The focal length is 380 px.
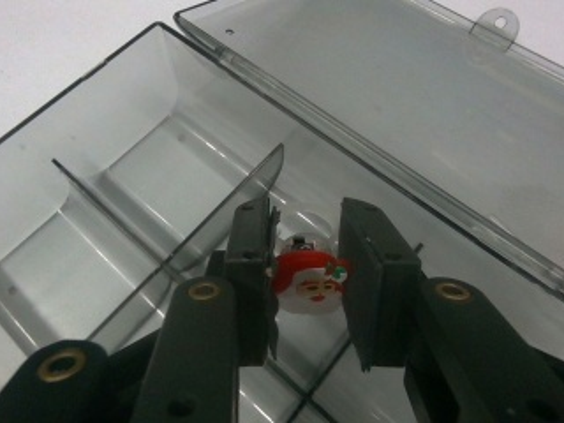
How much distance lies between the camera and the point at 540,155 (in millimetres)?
166

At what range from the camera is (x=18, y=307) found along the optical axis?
13.9 centimetres

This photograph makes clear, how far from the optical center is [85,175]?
15.3 cm

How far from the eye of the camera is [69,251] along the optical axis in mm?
147

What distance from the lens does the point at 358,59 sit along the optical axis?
0.187 metres

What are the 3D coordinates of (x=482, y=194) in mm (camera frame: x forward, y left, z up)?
(159, -81, 7)

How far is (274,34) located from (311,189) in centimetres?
9.2

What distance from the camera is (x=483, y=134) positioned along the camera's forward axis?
170 mm

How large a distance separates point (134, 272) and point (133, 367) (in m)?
0.088

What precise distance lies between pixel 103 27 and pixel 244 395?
0.625 ft

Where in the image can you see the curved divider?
(231, 203)

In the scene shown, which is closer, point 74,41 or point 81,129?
point 81,129

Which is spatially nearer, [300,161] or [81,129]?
[81,129]

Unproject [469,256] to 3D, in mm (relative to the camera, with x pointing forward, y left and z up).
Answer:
(144, -69, -17)

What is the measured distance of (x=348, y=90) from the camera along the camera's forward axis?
179mm

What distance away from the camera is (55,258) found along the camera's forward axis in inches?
5.72

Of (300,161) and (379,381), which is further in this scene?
(300,161)

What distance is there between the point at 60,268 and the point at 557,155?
20.9 cm
